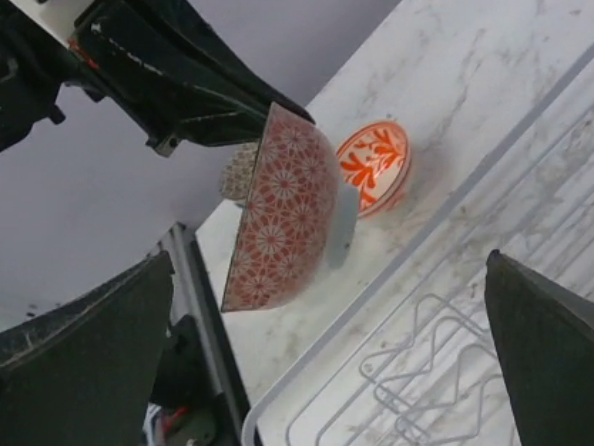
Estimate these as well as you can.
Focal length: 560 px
- Who is nearer to the camera, the spot at 583,351 or the spot at 527,398?
- the spot at 583,351
- Please determine how far apart the spot at 527,398 and the spot at 584,76 are. Report lengths in metres.
- Close to 0.470 m.
- Estimate depth: the spot at 584,76. Report lengths in metres.
- Roughly 0.494 m from the viewpoint.
- Of the two, the spot at 476,127 and the spot at 174,428, which is closest to the camera?
- The spot at 476,127 is nearer.
- Which is farther away in this picture, the spot at 308,248 or the spot at 418,426?
- That would be the spot at 418,426.
- Compute the norm of the vector from the spot at 308,248 to the spot at 476,127. Report lengths in metres.
- roughly 0.369 m
- Now find how far the spot at 418,426 is from the spot at 174,428. Report lengths in metres.
- About 0.324 m, straight-line.
